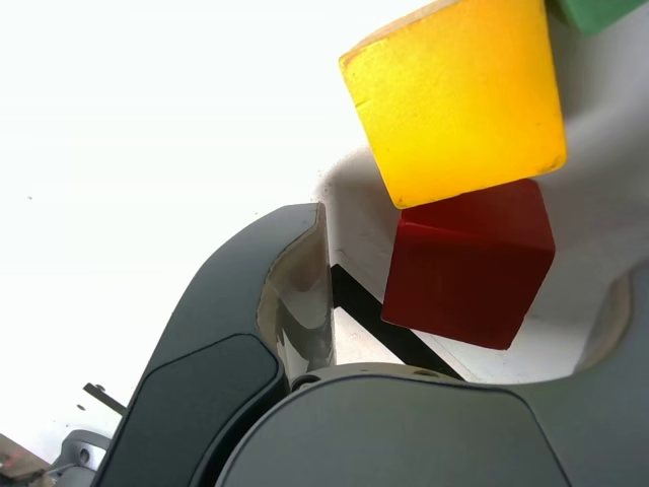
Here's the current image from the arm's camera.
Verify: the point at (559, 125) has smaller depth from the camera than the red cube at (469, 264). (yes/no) yes
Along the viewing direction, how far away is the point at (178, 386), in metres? The camera is 0.068 metres from the point at (178, 386).
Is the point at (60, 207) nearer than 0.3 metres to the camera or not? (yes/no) yes
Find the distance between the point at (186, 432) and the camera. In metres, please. Its depth is about 0.061 metres.
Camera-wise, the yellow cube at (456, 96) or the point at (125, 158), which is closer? The yellow cube at (456, 96) is nearer.
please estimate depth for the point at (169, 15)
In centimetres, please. That's 13.1 centimetres.
